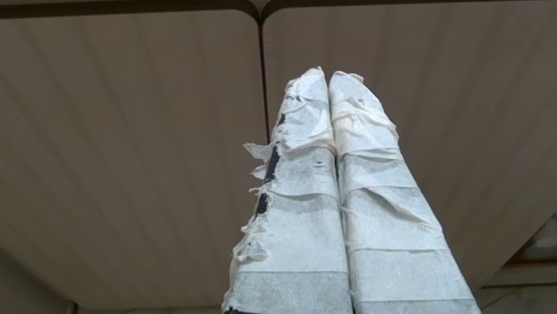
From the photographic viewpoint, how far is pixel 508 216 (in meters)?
0.767

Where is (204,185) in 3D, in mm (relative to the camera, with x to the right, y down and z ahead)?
(-92, 34, 646)

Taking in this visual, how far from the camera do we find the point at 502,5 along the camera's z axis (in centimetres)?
39.9

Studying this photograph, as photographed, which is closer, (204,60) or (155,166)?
(204,60)

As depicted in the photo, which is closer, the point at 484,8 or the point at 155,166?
the point at 484,8

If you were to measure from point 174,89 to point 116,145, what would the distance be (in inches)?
4.82

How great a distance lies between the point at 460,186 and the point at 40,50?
0.517 metres

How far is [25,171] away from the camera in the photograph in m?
0.606

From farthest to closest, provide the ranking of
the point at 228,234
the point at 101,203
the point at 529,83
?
the point at 228,234, the point at 101,203, the point at 529,83

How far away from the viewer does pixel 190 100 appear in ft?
1.617

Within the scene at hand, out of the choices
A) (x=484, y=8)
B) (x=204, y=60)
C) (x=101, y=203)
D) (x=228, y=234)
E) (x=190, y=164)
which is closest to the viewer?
(x=484, y=8)

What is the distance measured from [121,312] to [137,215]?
533 millimetres

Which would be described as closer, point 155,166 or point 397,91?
point 397,91

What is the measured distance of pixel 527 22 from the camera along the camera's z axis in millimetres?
417

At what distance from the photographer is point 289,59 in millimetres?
448

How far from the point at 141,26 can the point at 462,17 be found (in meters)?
0.258

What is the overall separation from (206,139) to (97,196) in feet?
0.672

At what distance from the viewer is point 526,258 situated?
1.105m

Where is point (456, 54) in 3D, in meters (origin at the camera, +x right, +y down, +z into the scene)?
(0.156, -0.091, 0.448)

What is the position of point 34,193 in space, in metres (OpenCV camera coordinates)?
(-0.307, 0.045, 0.656)

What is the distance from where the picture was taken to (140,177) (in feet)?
2.047

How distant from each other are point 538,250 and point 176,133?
0.861 meters

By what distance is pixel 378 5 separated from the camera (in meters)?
0.396
